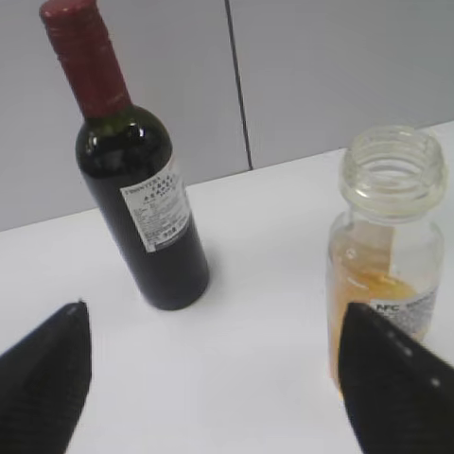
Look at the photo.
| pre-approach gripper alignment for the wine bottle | left 4.9 centimeters, up 0.8 centimeters |
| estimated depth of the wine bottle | 26.6 centimeters |
